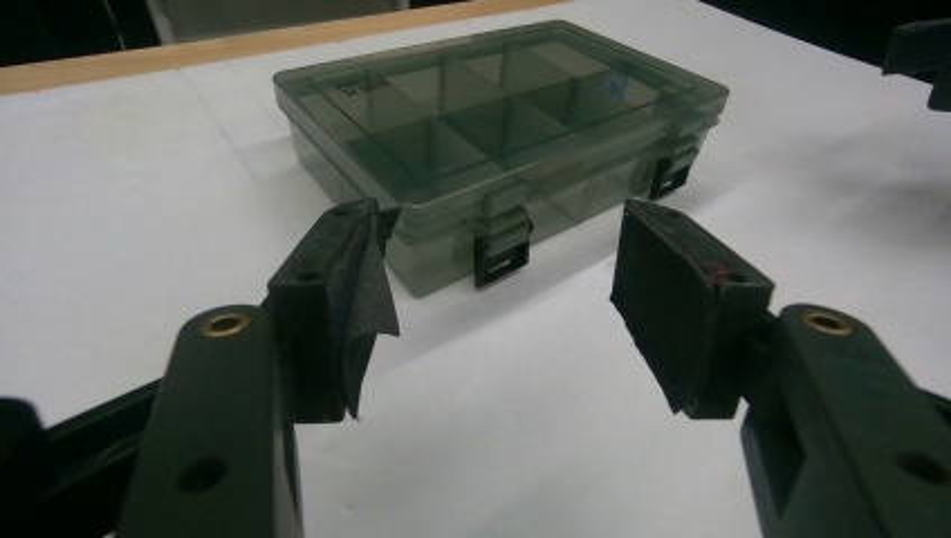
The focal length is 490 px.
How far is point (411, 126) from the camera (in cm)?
22.5
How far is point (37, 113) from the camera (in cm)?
28.2
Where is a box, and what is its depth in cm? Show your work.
Pixel: (501, 131)
Edge pixels: (327, 189), (719, 113)
Apparent size = sqrt((719 - 327)^2 + (189 - 113)^2) = 399 px
Real size ≈ 20.5 cm
Depth = focal length * real size / apparent size = 490 * 20.5 / 399 = 25.2 cm
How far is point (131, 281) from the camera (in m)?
0.198
